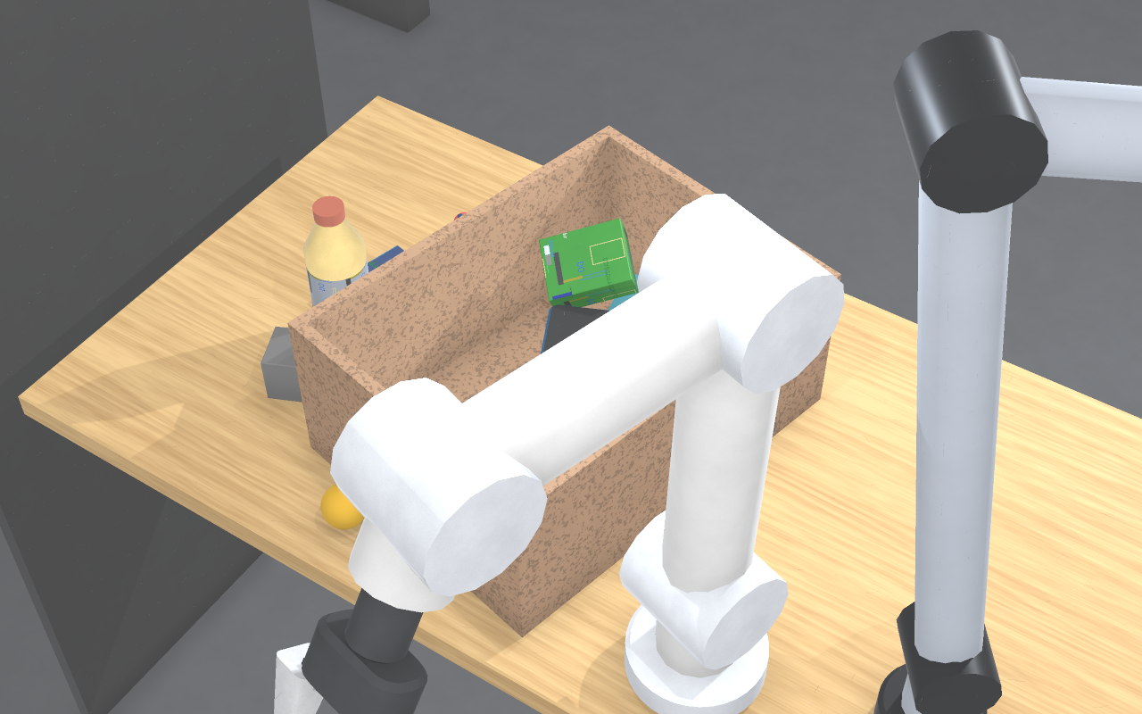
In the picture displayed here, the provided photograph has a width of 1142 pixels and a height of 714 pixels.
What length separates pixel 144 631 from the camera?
2.136m

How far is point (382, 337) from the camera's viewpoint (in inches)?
58.80

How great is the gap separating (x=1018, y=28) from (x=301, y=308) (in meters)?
2.059

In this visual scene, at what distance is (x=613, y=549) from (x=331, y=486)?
26.3 cm

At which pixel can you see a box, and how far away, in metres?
(588, 265), 1.524 metres

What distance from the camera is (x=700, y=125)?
3.006 m

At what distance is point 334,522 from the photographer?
1.435 meters

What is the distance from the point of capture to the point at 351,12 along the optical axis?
3.262 m

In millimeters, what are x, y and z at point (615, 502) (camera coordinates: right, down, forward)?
(38, 125, 1365)

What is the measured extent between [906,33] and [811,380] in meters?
1.866

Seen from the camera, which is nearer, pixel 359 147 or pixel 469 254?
pixel 469 254

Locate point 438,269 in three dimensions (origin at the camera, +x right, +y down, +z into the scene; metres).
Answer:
(-0.125, -0.082, 1.499)

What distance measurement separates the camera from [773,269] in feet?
3.255

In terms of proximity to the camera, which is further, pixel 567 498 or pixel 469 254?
pixel 469 254

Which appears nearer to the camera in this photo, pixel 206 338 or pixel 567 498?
pixel 567 498

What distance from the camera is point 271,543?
1.453 meters

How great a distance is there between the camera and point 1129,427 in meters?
1.543

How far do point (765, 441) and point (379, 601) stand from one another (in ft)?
0.986
